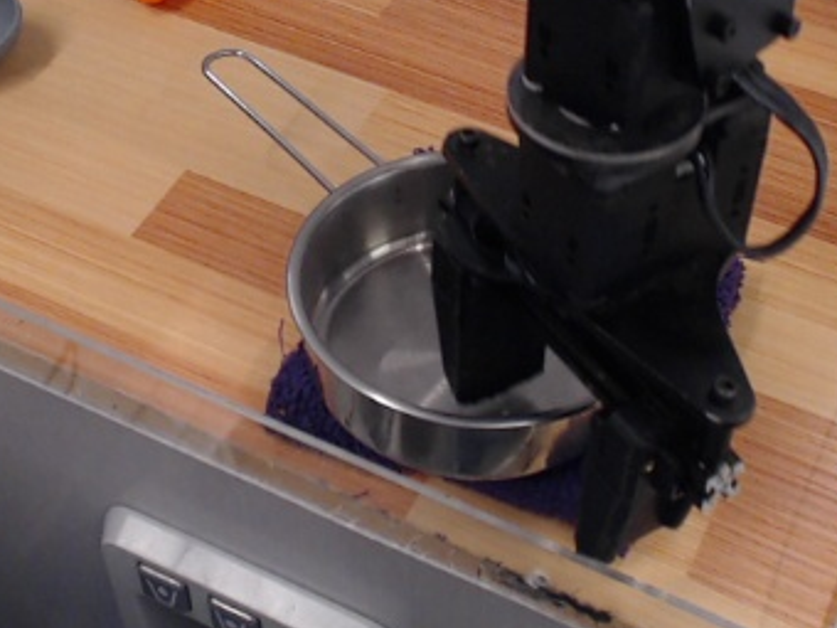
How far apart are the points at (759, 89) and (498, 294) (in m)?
0.09
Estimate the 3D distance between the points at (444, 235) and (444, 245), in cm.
0.2
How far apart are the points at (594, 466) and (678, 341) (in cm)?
3.6
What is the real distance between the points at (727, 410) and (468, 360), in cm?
9.0
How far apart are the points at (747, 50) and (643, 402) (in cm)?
7.8
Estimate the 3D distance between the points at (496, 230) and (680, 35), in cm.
7.7
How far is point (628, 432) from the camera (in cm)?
30.6
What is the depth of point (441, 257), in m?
0.35
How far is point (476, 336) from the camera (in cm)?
36.3
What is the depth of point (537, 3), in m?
0.28
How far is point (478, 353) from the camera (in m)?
0.37
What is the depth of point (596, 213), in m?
0.29
